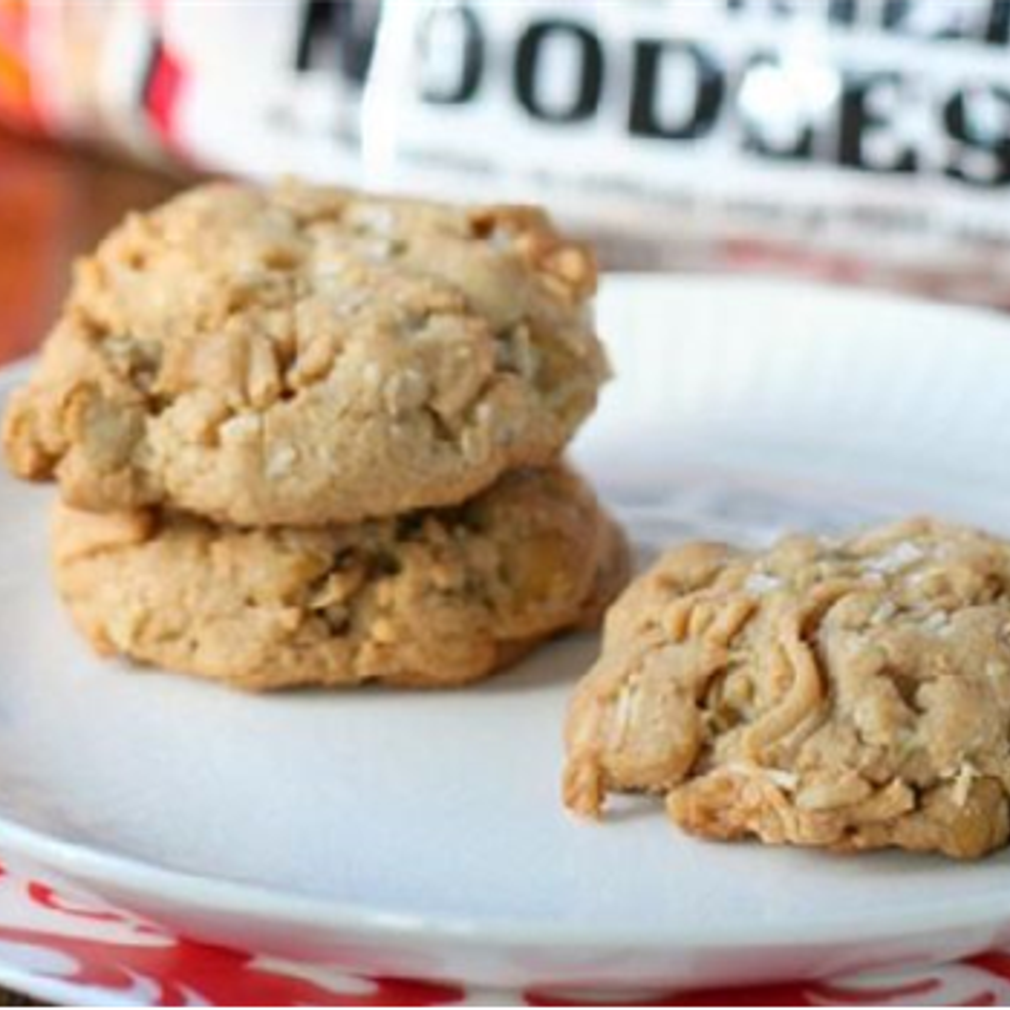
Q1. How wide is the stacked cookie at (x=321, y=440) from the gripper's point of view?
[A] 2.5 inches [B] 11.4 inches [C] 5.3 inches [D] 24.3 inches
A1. A

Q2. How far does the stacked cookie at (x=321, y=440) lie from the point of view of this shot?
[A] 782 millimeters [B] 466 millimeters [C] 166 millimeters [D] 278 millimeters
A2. B

